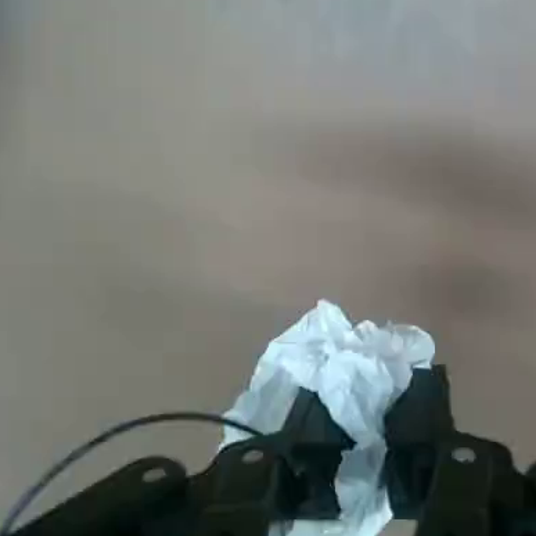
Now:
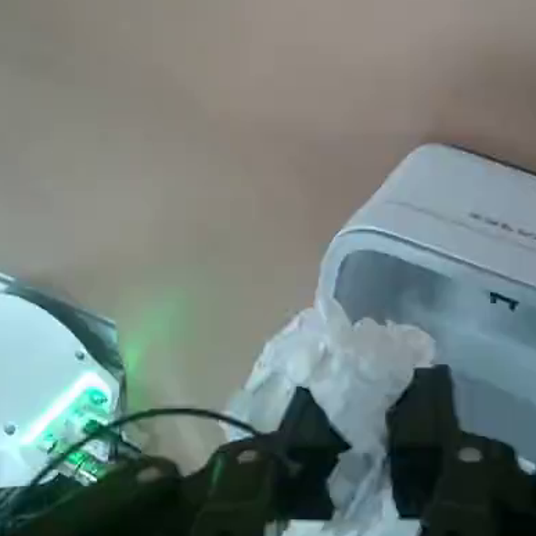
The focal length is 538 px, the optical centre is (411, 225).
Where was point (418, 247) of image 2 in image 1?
out of view
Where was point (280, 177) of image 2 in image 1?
out of view
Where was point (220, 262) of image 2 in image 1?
out of view
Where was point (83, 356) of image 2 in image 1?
out of view
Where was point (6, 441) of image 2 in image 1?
out of view
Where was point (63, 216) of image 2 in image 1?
out of view
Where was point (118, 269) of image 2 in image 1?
out of view
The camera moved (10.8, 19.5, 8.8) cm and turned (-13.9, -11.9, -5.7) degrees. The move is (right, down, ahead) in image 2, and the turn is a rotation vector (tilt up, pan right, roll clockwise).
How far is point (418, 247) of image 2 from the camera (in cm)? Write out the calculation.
Match in image 1: out of view, so can't triangulate
Depth by eye ≈ 20.9 cm
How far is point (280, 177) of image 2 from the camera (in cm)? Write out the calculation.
Match in image 1: out of view, so can't triangulate
Depth by eye ≈ 35.8 cm
